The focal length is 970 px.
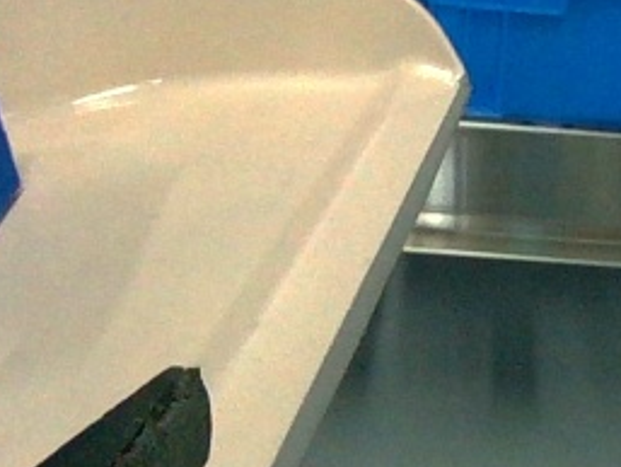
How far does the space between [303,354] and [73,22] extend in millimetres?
159

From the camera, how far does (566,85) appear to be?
0.65 metres

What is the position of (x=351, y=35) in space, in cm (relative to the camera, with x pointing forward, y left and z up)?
(32.9, -1.4, 6.7)

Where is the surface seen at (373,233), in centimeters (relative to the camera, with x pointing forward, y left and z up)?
(26.3, -1.7, 0.0)

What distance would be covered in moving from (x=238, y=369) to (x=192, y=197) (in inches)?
3.12

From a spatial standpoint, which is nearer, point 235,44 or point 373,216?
point 373,216

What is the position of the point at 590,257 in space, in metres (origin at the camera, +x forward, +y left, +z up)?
(0.625, -0.186, -0.017)

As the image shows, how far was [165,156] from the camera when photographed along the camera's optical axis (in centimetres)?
31.1

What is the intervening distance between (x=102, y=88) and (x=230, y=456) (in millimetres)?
171

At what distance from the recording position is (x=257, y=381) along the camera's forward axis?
0.22 m

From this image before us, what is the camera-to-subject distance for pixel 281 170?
30.0cm

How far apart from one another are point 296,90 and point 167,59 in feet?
0.14

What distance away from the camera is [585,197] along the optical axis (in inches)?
23.55

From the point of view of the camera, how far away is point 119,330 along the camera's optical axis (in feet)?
0.83

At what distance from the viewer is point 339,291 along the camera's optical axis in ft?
0.81

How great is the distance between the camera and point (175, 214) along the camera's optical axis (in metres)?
0.29

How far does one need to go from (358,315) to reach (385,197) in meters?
0.04

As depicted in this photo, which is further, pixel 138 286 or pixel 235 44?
pixel 235 44

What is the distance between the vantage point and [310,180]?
0.29 meters

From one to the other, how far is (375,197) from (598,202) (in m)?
0.36
